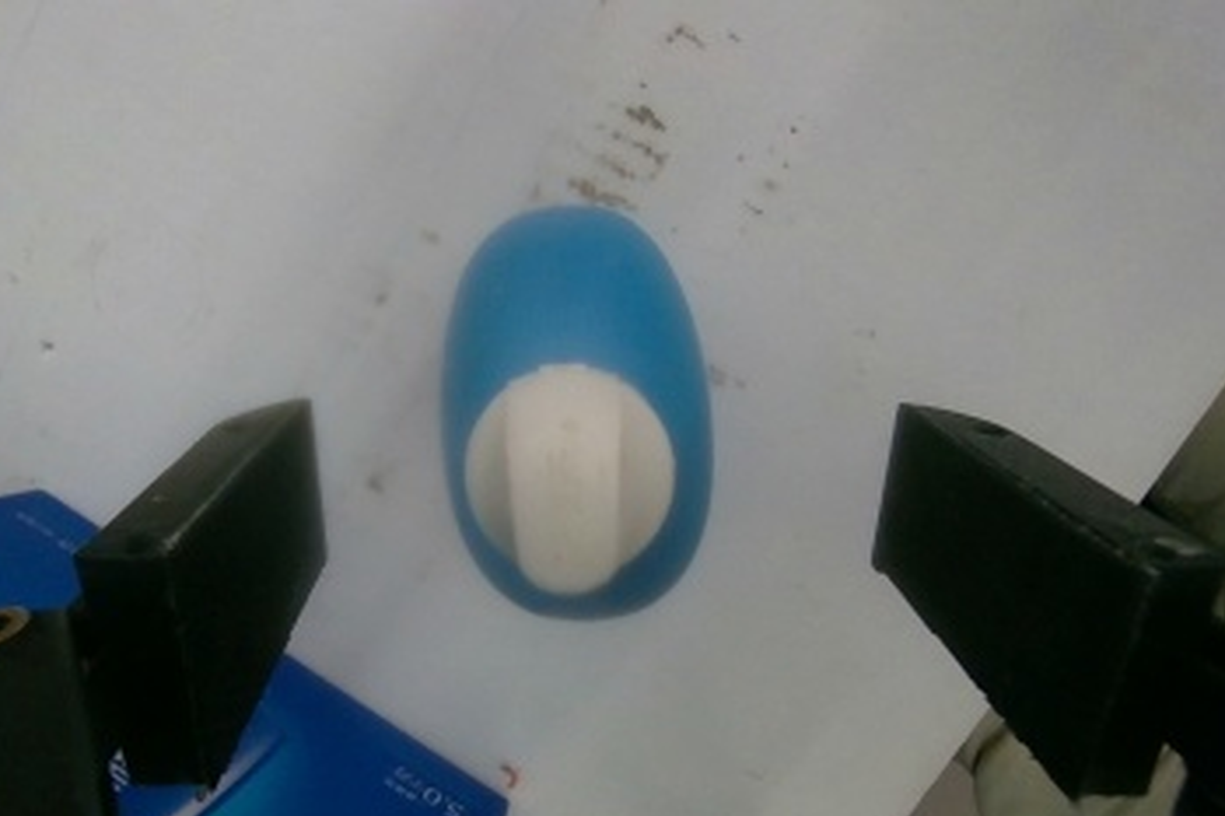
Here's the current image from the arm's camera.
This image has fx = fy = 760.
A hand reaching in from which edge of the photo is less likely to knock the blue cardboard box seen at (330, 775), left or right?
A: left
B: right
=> B
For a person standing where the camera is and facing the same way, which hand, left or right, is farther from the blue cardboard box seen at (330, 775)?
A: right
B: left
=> A
